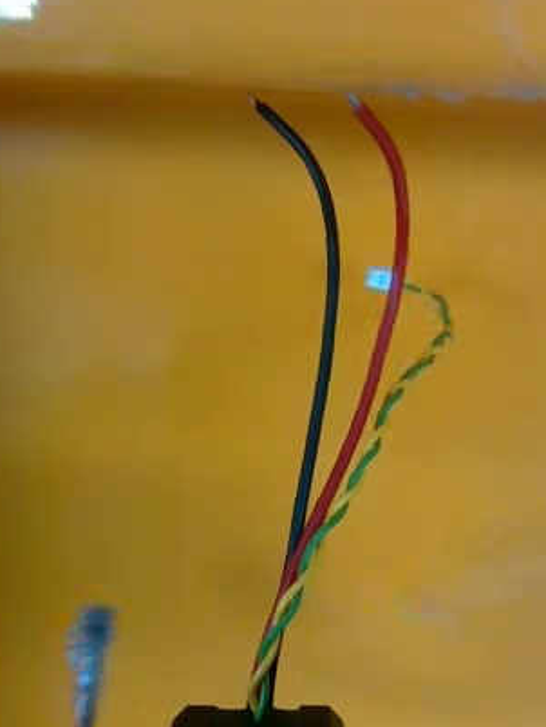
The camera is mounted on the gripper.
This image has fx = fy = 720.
d(point (58, 105), point (496, 196)) (inches): 4
point (234, 140) camera range (inches): 6
depth to point (349, 301) (inches): 6
